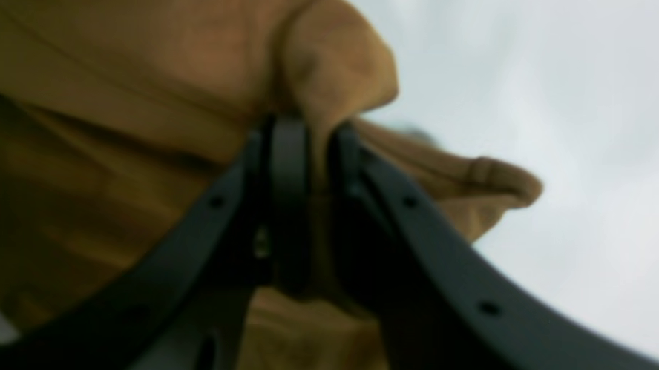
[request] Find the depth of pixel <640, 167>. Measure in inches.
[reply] 8.7 inches
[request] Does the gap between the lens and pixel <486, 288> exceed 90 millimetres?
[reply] no
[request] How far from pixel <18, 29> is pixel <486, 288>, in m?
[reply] 0.165 metres
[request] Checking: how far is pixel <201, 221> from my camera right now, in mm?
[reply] 78 millimetres
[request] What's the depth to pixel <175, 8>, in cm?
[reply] 13.3 centimetres
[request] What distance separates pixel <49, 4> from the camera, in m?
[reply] 0.130 metres
